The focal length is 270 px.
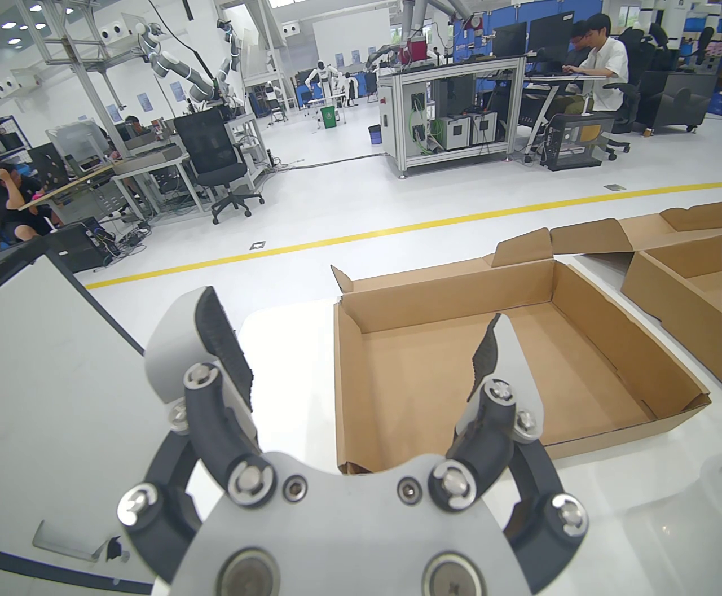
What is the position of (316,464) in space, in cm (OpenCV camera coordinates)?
(-3.9, 17.6, 28.9)

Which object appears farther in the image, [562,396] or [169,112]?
[169,112]

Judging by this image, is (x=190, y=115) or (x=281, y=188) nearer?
(x=190, y=115)

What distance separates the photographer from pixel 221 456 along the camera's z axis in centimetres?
6.8

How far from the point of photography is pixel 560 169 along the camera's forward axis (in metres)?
2.488

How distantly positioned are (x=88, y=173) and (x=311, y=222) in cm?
271.3

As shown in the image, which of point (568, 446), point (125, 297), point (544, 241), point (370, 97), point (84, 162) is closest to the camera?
point (568, 446)

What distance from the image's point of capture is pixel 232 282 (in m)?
1.986

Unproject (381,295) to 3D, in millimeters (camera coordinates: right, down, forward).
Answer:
(42, -10, 389)

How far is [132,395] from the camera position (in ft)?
1.584

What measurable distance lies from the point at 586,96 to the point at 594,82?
163 millimetres

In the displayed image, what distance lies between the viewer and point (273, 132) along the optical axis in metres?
5.778

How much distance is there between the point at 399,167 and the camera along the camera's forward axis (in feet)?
9.591

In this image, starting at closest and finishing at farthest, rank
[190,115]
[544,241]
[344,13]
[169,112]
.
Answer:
[544,241]
[190,115]
[169,112]
[344,13]

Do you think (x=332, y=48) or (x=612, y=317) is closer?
(x=612, y=317)

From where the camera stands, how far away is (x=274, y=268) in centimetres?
202.9

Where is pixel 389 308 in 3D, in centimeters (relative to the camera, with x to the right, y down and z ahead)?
(5.4, 0.9, 39.5)

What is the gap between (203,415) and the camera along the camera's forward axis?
0.074m

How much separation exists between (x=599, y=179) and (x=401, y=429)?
310.5cm

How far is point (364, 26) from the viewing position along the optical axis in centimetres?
482.1

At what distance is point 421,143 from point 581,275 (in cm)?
308.2

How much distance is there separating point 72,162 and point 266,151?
2.509m

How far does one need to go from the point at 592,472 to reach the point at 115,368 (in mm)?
686
